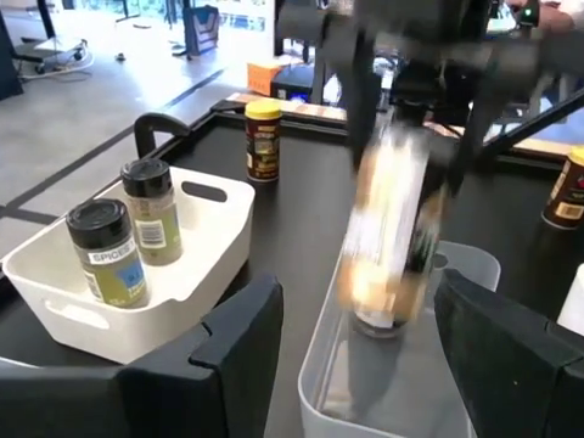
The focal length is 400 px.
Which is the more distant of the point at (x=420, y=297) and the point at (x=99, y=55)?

point at (x=99, y=55)

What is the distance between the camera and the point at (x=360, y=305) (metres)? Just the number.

0.238

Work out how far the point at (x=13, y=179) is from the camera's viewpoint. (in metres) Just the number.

2.344

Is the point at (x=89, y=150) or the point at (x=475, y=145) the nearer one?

point at (x=475, y=145)

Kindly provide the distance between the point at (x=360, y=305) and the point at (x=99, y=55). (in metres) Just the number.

5.153

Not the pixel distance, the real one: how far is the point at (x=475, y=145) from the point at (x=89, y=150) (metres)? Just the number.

2.874

